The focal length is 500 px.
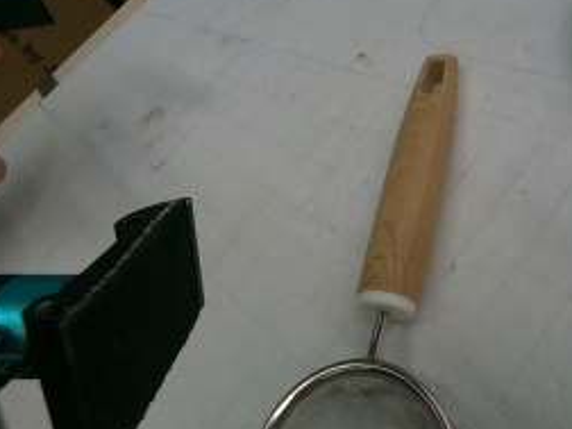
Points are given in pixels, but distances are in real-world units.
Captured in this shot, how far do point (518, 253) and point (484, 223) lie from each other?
0.058ft

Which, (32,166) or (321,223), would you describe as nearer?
(321,223)

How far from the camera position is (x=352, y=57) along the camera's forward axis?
0.266 m

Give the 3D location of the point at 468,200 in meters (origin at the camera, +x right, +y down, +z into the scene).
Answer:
(0.069, -0.005, 0.180)

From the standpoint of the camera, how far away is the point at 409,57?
0.241m

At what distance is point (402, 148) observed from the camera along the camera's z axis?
0.189 meters

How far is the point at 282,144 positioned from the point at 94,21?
5.814ft

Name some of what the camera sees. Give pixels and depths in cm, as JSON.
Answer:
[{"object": "strainer", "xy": [411, 196], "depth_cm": 17.4}]

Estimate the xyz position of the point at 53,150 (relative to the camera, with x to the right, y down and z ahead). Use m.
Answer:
(-0.174, -0.049, 0.401)

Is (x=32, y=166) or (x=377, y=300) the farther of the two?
(x=32, y=166)

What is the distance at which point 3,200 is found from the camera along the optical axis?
39.9 centimetres

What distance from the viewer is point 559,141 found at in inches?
6.72

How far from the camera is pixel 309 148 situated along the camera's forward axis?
0.803 ft

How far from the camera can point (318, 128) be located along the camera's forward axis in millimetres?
249

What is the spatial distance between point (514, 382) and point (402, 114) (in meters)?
0.128

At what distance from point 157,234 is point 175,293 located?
0.039ft

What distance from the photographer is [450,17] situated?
0.240 m

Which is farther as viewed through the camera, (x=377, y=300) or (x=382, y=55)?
(x=382, y=55)
